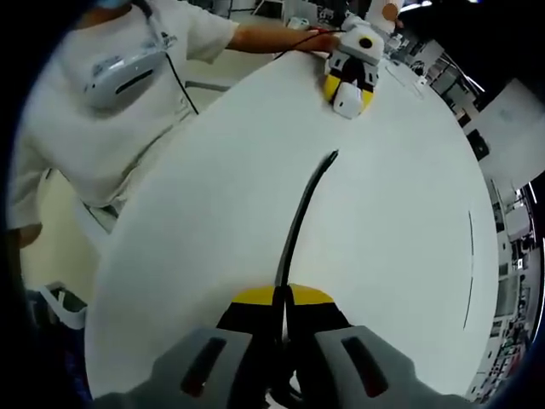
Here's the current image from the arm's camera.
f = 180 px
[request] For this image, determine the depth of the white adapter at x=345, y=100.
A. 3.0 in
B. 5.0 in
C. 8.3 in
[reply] C.
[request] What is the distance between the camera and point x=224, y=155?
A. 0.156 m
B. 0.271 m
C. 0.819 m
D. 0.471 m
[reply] A.
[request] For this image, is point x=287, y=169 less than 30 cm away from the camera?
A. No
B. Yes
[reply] B.
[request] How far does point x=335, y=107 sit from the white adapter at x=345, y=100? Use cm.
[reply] 1.8 cm.
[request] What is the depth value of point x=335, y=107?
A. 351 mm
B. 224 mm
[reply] B.
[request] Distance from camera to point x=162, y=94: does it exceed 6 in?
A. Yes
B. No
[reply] A.
